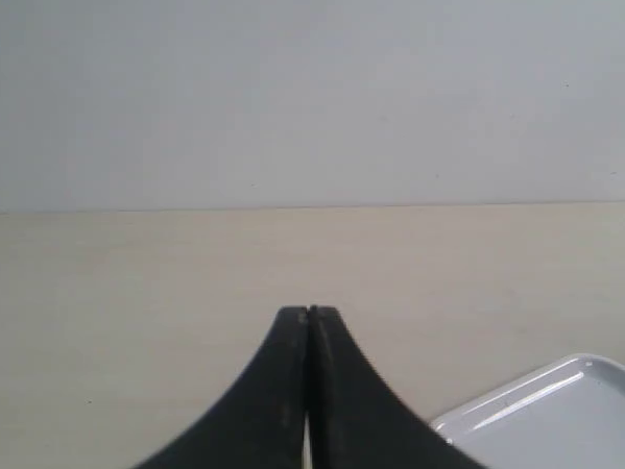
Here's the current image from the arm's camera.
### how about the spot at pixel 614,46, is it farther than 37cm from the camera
Yep

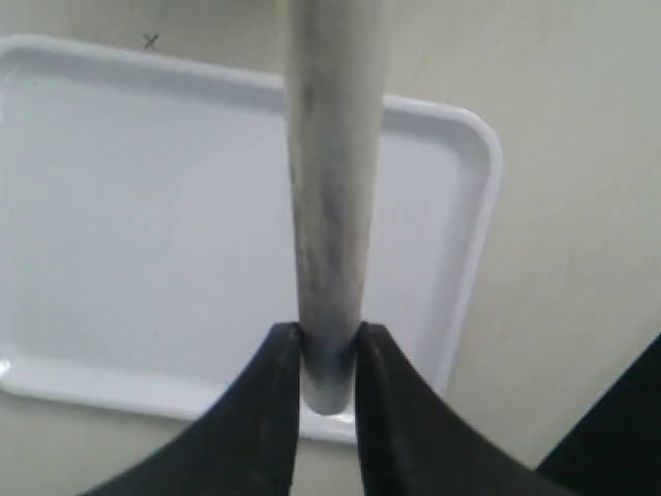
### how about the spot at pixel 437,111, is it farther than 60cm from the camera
Nope

